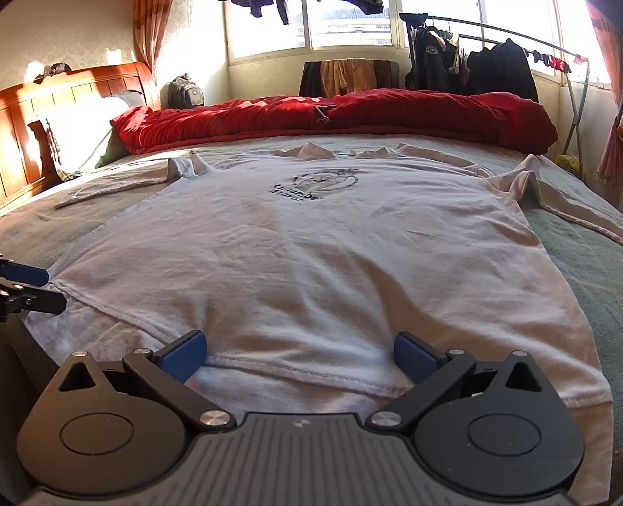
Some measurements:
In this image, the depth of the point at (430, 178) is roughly 32.8 centimetres.
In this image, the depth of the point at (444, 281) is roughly 16.9 centimetres.
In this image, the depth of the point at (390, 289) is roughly 16.7 centimetres.
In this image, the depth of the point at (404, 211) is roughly 25.0 centimetres.
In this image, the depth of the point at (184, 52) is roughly 168.4 centimetres.
